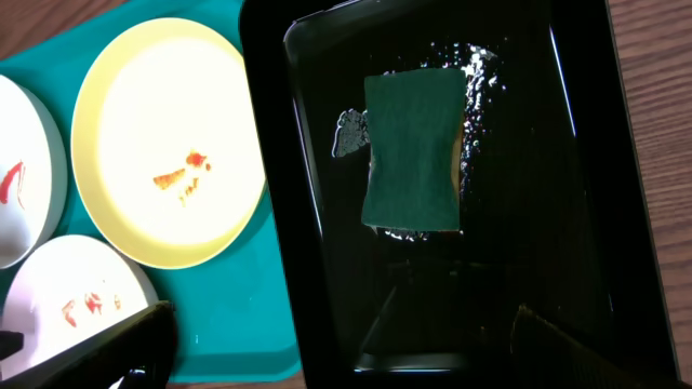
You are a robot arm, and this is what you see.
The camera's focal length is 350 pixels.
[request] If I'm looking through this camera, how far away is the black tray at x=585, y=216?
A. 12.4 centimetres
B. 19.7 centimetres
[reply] B
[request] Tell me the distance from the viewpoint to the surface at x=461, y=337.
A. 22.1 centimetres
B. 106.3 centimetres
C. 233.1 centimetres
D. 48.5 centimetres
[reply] A
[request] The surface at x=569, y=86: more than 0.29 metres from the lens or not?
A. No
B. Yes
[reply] A
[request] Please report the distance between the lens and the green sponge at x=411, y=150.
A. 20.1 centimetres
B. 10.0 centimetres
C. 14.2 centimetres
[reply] A
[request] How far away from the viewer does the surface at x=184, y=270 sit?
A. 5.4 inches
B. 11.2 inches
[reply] B
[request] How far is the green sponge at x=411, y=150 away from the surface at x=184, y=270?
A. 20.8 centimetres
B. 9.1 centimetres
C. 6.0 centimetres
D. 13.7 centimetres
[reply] A
